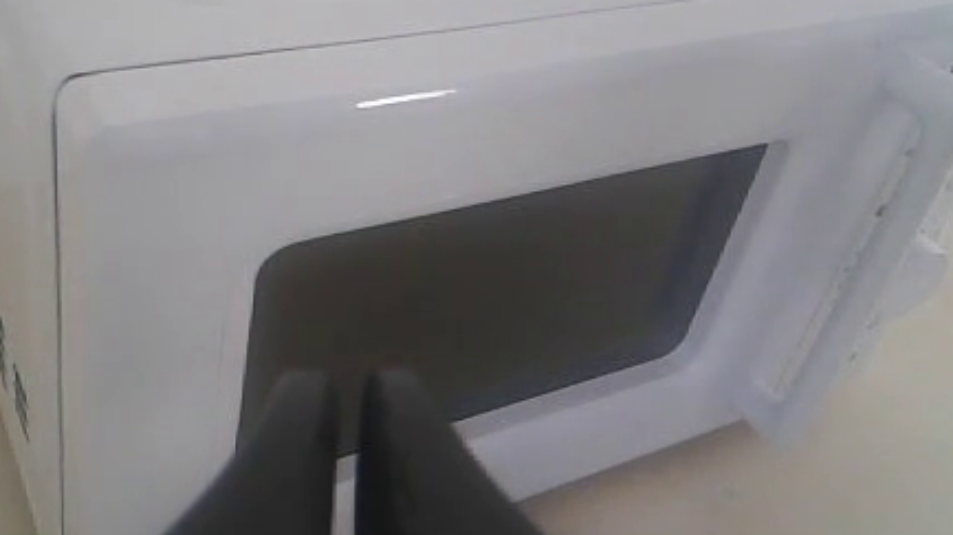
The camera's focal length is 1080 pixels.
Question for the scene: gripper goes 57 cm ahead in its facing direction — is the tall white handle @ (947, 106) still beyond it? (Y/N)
N
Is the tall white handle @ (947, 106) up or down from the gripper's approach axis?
down
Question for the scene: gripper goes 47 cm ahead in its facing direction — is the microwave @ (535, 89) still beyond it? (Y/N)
N
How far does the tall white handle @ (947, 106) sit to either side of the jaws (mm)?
204 mm right
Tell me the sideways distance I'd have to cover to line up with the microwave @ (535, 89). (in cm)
5 cm right
